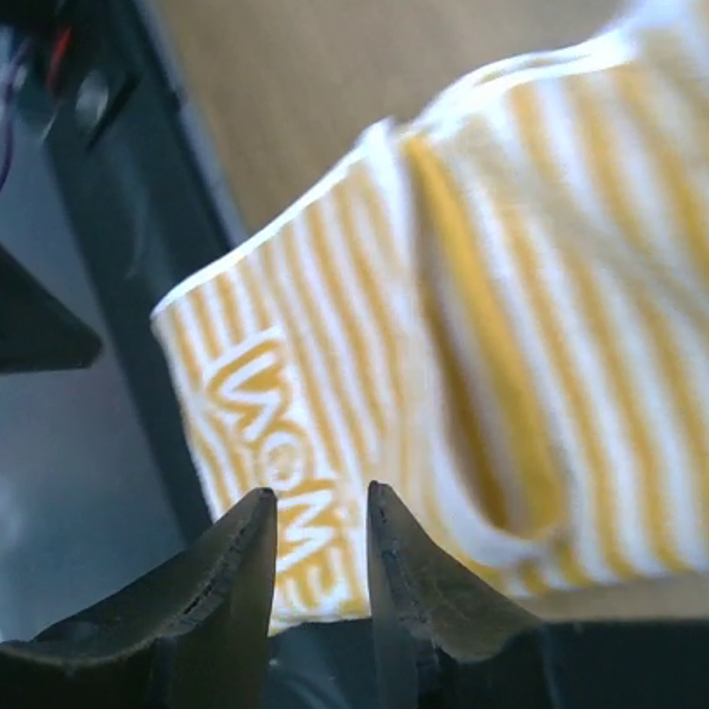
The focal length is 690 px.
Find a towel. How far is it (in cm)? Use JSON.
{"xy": [654, 304], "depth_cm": 19.9}
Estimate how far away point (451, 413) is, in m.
0.237
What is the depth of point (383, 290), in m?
0.254
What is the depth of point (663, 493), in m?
0.203
